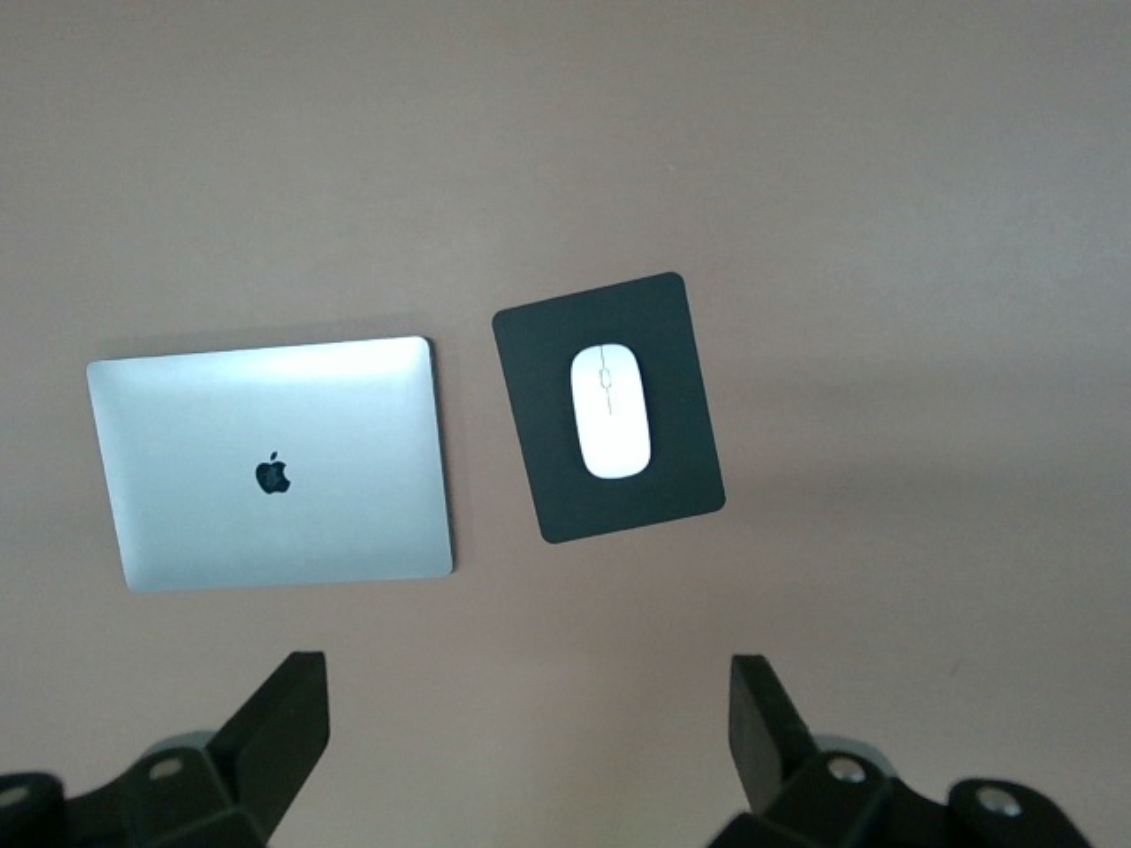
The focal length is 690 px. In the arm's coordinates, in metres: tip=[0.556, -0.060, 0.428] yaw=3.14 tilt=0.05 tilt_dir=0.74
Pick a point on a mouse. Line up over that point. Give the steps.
Mouse: at (610, 410)
Spot straight below the gripper: (578, 442)
Gap right in the picture: about 0.027 m
Gap up in the picture: about 0.029 m
Picture right, in the arm's axes = (cos(yaw), sin(yaw)) = (cos(3.14), sin(3.14)) = (-1.000, 0.002)
Picture up, in the arm's axes = (-sin(yaw), cos(yaw)) = (-0.002, -1.000)
Move = gap right * picture right + gap up * picture up = 0.027 * (-1.000, 0.002) + 0.029 * (-0.002, -1.000) = (-0.027, -0.029) m
Target = tip + move = (0.556, -0.060) + (-0.027, -0.029) = (0.529, -0.089) m
Distance to move = sqrt((-0.027)^2 + (-0.029)^2) = 0.040 m
Already lined up (within 0.02 m)? 0.040 >= 0.02, so no
